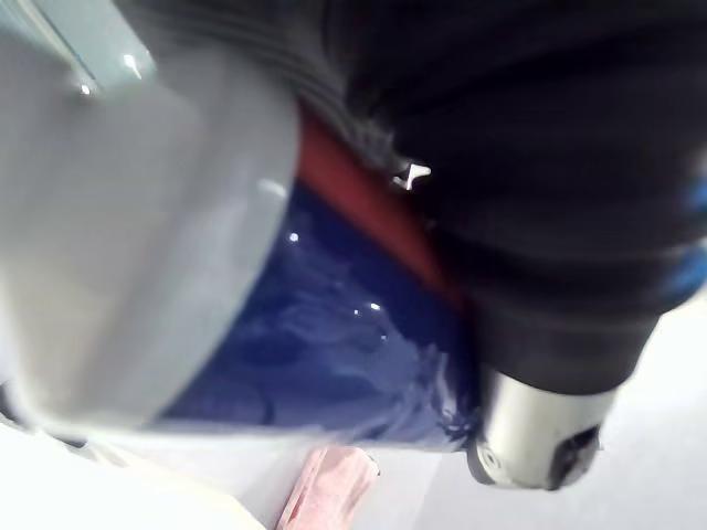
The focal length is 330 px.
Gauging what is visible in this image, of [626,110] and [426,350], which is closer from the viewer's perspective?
[626,110]

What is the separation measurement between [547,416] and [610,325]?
0.102 ft

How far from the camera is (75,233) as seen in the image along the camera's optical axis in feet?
0.114

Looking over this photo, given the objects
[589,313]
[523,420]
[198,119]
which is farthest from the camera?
[523,420]

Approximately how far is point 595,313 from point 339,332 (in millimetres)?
47

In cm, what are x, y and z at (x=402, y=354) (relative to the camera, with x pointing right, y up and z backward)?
(0.8, -1.5, -6.3)

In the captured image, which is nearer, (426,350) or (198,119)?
(198,119)

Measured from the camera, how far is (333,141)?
48 mm

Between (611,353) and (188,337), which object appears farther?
(611,353)

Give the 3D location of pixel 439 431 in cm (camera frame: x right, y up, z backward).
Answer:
(1.9, -3.7, -8.0)

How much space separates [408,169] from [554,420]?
0.228 feet

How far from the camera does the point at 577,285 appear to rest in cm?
5.8

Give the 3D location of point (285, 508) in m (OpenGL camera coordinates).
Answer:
(-0.163, -0.498, -0.721)

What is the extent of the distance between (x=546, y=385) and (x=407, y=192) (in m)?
0.055

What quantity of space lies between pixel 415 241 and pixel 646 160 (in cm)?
3.5

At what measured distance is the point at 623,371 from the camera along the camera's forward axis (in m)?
0.073

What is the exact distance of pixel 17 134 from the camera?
3.4 cm

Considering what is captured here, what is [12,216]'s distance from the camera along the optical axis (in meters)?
0.034

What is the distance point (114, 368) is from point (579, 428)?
98 millimetres

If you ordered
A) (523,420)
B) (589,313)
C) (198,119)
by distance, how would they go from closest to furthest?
(198,119), (589,313), (523,420)

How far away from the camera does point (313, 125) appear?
4.5 centimetres

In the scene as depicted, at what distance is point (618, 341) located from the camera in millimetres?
66

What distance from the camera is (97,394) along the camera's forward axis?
36mm
